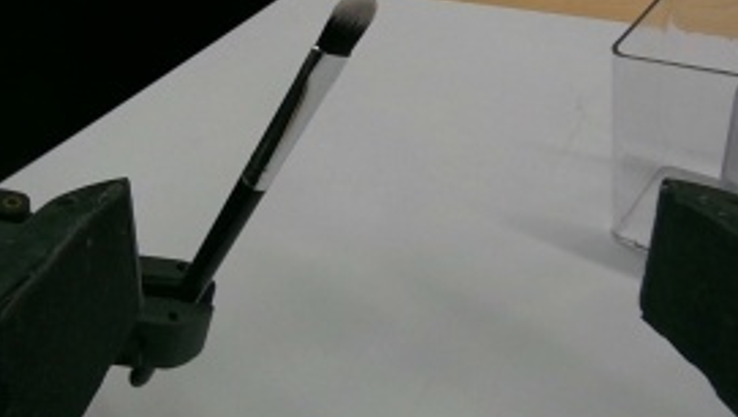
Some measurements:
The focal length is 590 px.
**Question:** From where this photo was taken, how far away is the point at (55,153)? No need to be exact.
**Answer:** Somewhere near 47 centimeters.

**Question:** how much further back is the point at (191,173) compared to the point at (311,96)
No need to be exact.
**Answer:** Looks like 28 centimeters.

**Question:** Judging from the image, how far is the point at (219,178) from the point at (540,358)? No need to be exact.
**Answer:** About 24 centimeters apart.

